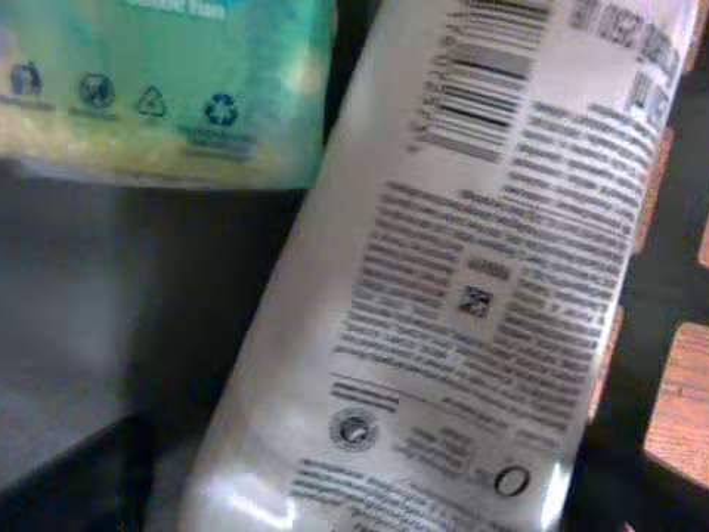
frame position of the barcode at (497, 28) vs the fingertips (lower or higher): higher
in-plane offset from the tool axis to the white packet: right: 0.008 metres, then up: 0.021 metres
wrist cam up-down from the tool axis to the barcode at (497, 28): up: 0.073 metres
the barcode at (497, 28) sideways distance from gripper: right: 0.021 metres
